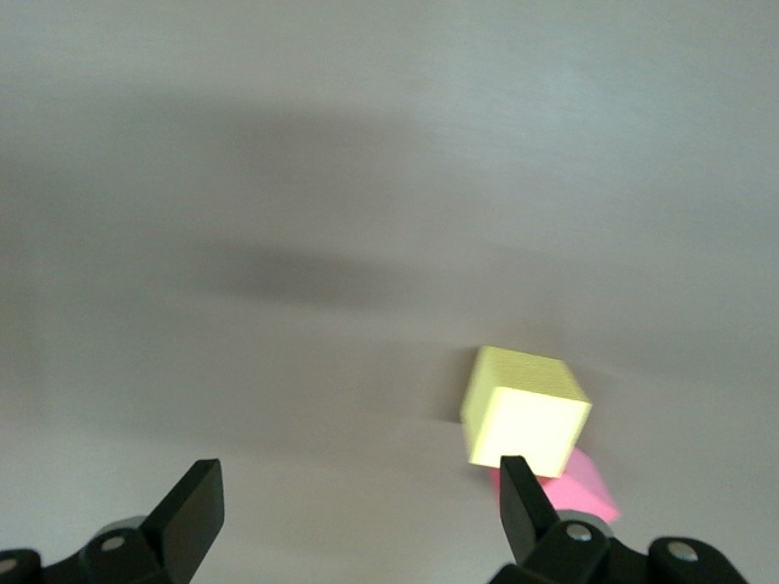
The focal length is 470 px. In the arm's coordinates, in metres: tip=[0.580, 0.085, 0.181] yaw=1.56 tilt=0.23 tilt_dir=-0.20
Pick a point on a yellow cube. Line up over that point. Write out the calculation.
Yellow cube: pixel (523, 424)
Going straight down, the gripper lands at: (385, 290)
Offset right in the picture ≈ 0.092 m
Offset up in the picture ≈ -0.073 m
Picture right, in the arm's axes = (cos(yaw), sin(yaw)) = (cos(1.56), sin(1.56)) = (0.011, 1.000)
Picture up, in the arm's axes = (-sin(yaw), cos(yaw)) = (-1.000, 0.011)
Move = offset right × picture right + offset up × picture up = 0.092 × (0.011, 1.000) + (-0.073) × (-1.000, 0.011) = (0.074, 0.091) m
New position = tip + move = (0.580, 0.085) + (0.074, 0.091) = (0.654, 0.176) m
Distance to move = √(0.074² + 0.091²) = 0.117 m
Lined up to begin with (within 0.02 m)? 0.117 ≥ 0.02, so no
